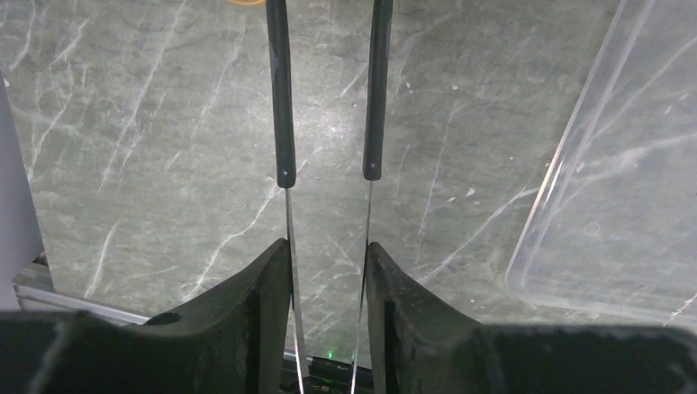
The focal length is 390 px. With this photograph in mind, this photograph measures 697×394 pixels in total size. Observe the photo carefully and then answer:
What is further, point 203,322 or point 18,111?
point 18,111

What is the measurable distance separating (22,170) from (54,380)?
338 mm

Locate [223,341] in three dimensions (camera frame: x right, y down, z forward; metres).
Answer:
(-0.021, 0.024, 0.063)

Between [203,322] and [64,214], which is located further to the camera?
[64,214]

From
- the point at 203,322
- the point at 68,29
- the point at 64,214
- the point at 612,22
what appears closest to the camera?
the point at 203,322

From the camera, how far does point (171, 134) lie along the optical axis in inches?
10.07

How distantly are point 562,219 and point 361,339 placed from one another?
0.194 meters

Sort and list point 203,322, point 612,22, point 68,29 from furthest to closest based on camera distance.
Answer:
point 68,29 → point 612,22 → point 203,322

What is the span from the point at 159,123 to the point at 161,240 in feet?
0.334

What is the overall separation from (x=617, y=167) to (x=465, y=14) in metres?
0.136

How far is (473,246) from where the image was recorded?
281 mm

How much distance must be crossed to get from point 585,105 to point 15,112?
362 mm

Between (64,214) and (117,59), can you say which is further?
(64,214)

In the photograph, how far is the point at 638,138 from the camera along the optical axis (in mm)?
229

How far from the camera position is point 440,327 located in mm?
68

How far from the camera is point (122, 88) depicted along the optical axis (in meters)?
0.242

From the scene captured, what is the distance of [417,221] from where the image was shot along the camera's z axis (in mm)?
274

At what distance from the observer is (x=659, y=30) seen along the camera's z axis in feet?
0.652

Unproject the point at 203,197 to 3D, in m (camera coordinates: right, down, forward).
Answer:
(-0.105, 0.000, 0.281)

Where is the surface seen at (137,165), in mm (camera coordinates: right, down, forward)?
(-149, -22, 271)

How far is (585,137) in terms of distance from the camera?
0.231 meters

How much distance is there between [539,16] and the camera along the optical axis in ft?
0.658

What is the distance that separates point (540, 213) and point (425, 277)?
0.095 m
